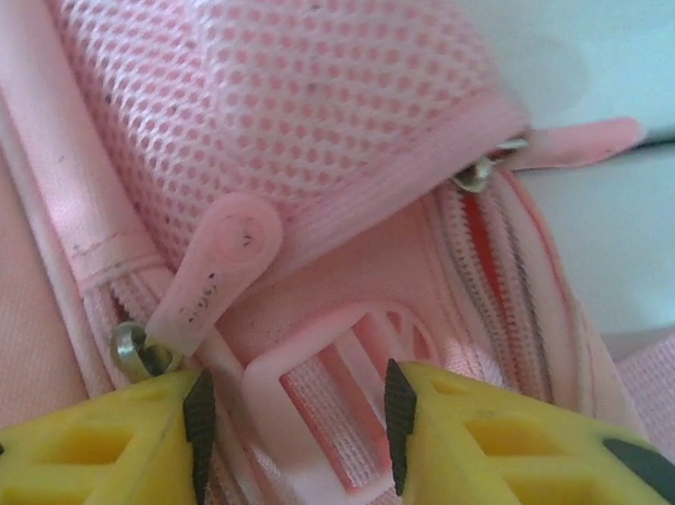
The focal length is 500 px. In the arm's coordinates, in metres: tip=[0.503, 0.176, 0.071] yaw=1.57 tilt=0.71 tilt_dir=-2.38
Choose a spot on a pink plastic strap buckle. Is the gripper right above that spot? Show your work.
Pink plastic strap buckle: pixel (318, 373)
Going straight down, the gripper lands at: (305, 387)
Offset right in the picture ≈ 0.002 m
Offset up in the picture ≈ 0.002 m
Picture right, in the arm's axes = (cos(yaw), sin(yaw)) = (cos(1.57), sin(1.57)) = (0.001, 1.000)
Picture up, in the arm's axes = (-sin(yaw), cos(yaw)) = (-1.000, 0.001)
Move = offset right × picture right + offset up × picture up = 0.002 × (0.001, 1.000) + 0.002 × (-1.000, 0.001) = (-0.002, 0.002) m
New position = tip + move = (0.503, 0.176) + (-0.002, 0.002) = (0.501, 0.178) m
Distance to move = √((-0.002)² + 0.002²) = 0.003 m
Lined up (within 0.02 m)? 0.003 < 0.02, so yes
